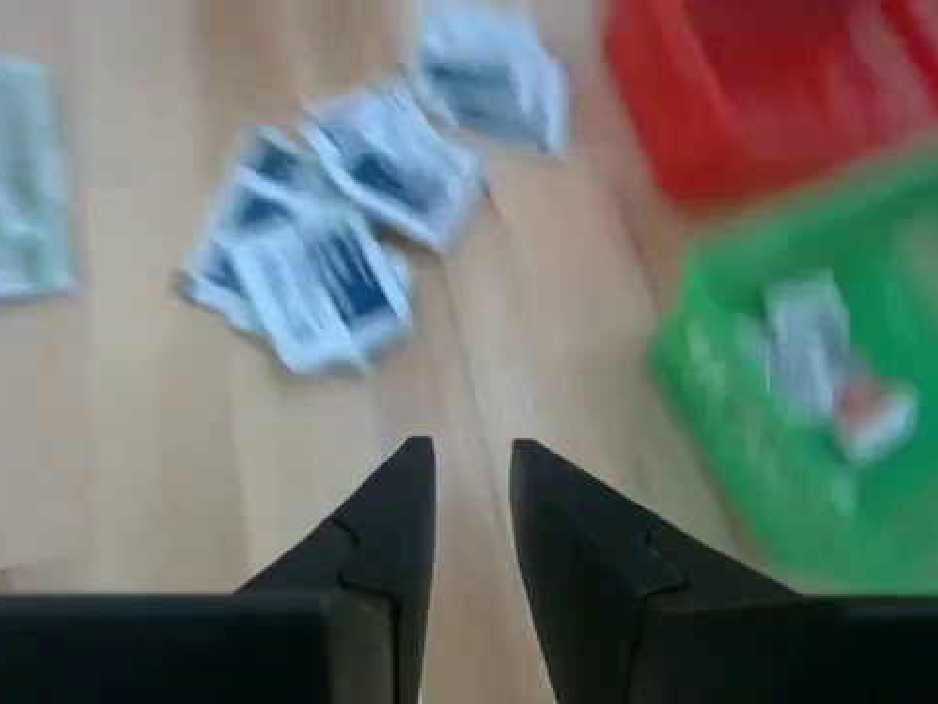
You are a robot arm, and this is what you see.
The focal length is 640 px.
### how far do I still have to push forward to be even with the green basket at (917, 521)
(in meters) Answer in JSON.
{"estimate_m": 0.076}

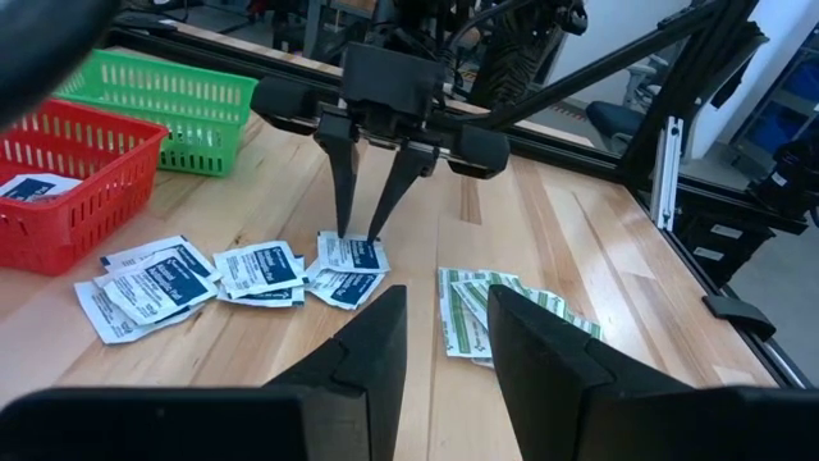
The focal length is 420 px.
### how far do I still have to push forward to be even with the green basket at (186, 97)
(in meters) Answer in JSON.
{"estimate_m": 0.317}

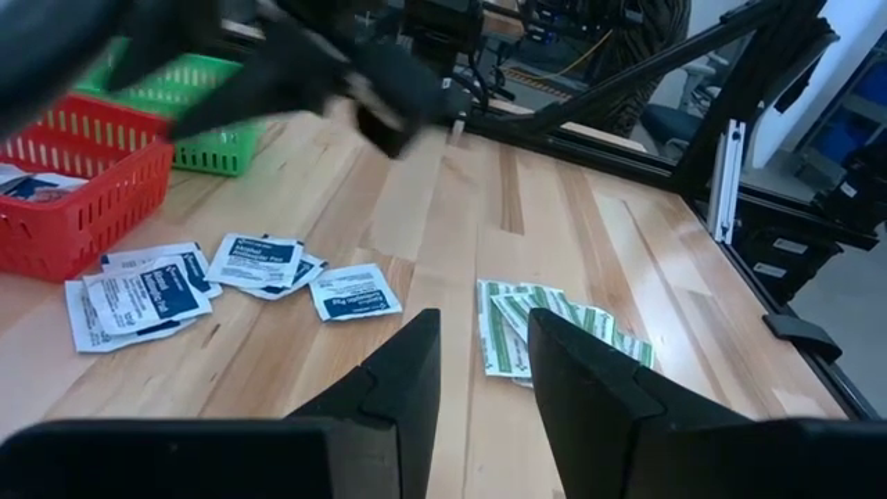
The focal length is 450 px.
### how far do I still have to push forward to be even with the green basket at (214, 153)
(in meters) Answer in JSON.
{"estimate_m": 0.241}

